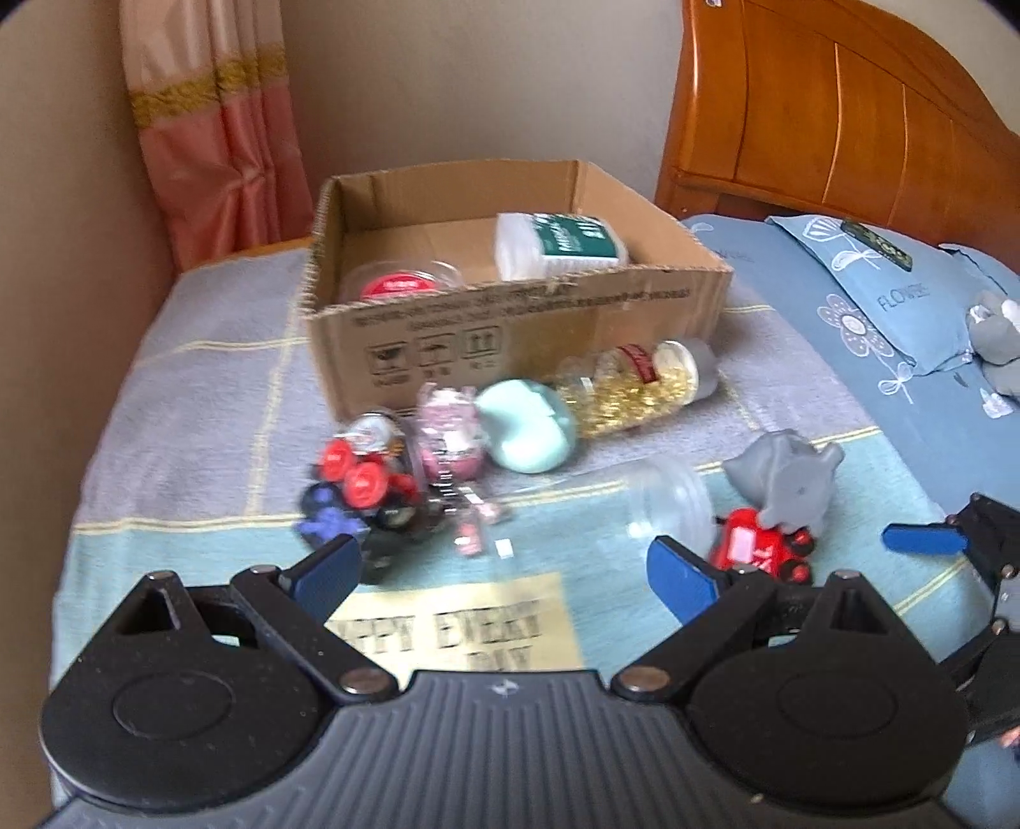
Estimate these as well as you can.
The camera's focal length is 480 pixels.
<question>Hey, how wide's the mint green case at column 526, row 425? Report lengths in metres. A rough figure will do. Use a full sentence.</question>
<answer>The mint green case at column 526, row 425 measures 0.05 metres across.</answer>
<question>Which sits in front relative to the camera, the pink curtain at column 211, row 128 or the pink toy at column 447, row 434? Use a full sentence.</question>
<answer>Between the pink toy at column 447, row 434 and the pink curtain at column 211, row 128, the nearer to the camera turns out to be the pink toy.</answer>
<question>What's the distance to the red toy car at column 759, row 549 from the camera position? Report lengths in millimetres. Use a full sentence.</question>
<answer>The range from the camera to the red toy car at column 759, row 549 is 186 millimetres.</answer>
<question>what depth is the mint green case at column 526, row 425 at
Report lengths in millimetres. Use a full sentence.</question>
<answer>The mint green case at column 526, row 425 has a depth from the camera of 240 millimetres.</answer>
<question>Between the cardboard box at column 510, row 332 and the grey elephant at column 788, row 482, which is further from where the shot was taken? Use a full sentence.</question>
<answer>Between the grey elephant at column 788, row 482 and the cardboard box at column 510, row 332, the object deeper in the scene is the cardboard box.</answer>
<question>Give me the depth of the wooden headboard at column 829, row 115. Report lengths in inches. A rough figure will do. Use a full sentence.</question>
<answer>The estimated depth of the wooden headboard at column 829, row 115 from the camera is 25 inches.</answer>
